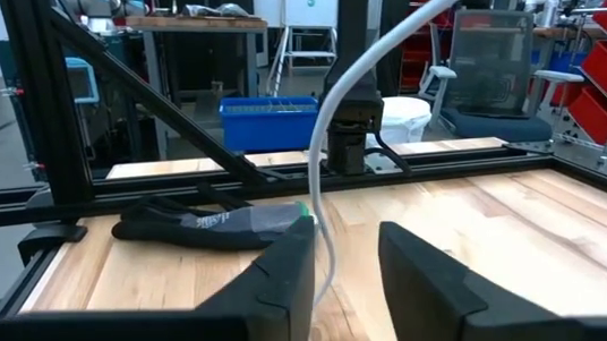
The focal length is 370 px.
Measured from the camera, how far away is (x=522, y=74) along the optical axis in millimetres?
2098

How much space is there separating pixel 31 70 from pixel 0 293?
1.472 metres

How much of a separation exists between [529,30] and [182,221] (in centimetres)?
237.1

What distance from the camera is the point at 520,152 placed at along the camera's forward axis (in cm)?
64.1

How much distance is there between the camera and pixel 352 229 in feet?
1.411

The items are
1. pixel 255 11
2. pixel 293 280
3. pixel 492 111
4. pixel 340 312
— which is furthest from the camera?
pixel 255 11

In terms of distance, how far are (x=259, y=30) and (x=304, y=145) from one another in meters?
0.728

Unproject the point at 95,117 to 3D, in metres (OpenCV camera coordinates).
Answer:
(-1.252, -0.321, 2.235)

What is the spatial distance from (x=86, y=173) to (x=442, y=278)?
48.1 centimetres

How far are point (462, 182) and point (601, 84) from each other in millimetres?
2758

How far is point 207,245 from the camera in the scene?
38.7 cm

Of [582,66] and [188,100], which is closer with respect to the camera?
[582,66]

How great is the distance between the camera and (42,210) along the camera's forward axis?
43.6 cm

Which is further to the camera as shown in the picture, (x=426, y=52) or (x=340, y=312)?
(x=426, y=52)

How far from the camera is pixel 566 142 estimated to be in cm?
285.0

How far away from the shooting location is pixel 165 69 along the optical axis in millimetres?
2351

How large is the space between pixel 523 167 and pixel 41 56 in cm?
68.3

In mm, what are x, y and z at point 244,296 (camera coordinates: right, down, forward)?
(-10, 21, 62)

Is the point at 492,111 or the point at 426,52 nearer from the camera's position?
the point at 492,111

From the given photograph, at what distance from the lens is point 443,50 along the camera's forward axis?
3.644m

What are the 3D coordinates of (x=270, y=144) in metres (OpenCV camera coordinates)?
(-0.176, -0.138, 1.952)

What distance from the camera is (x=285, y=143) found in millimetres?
1965

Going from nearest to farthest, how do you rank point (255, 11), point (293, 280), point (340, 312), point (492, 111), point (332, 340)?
point (293, 280), point (332, 340), point (340, 312), point (492, 111), point (255, 11)
